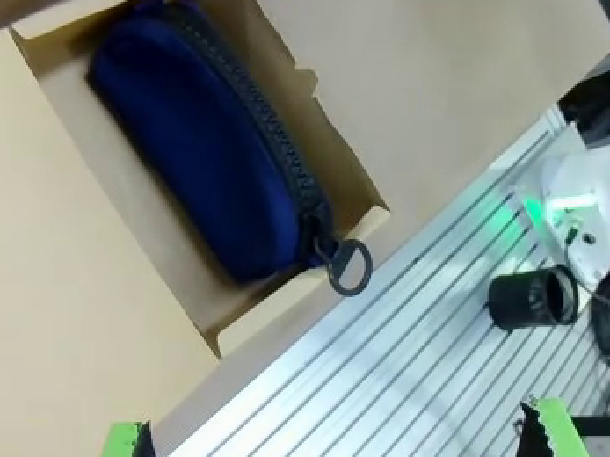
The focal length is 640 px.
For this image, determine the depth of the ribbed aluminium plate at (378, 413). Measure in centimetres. Its depth is about 73.4 cm.
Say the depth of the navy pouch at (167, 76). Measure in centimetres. Approximately 42.1 cm.
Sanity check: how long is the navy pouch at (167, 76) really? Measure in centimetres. 22.0 cm end to end.
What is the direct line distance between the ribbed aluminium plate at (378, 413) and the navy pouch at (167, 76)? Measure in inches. It's about 18.6 in.
